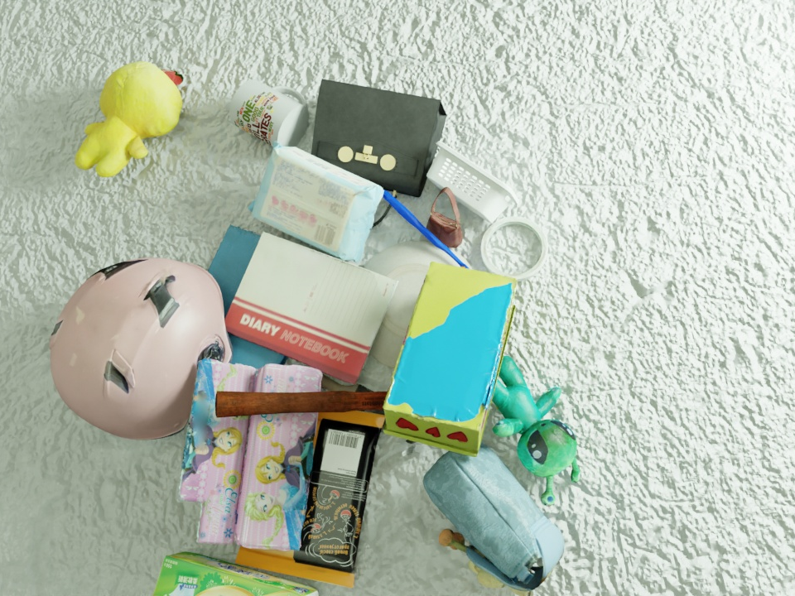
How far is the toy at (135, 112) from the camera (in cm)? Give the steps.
Edge pixels: (153, 64), (103, 177)
Actual size: about 18.6 cm
Size in the image = sqrt((153 - 103)^2 + (177 - 64)^2) = 124 px
Focal length: about 760 px
Distance from the camera = focal length * actual size / size in the image = 760 * 18.6 / 124 = 114.0 cm
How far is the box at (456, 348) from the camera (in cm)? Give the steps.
Edge pixels: (470, 269), (426, 444)
Actual size: about 22.2 cm
Size in the image = sqrt((470 - 426)^2 + (444 - 269)^2) = 180 px
Distance from the camera = focal length * actual size / size in the image = 760 * 22.2 / 180 = 93.7 cm
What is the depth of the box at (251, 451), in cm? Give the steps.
Edge pixels: (270, 363), (247, 547)
Actual size: about 23.4 cm
Size in the image = sqrt((270 - 247)^2 + (547 - 363)^2) = 185 px
Distance from the camera = focal length * actual size / size in the image = 760 * 23.4 / 185 = 96.1 cm
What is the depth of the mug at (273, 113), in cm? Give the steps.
Edge pixels: (234, 93), (306, 131)
Actual size: about 12.0 cm
Size in the image = sqrt((306 - 234)^2 + (131 - 93)^2) = 81 px
Distance from the camera = focal length * actual size / size in the image = 760 * 12.0 / 81 = 112.6 cm
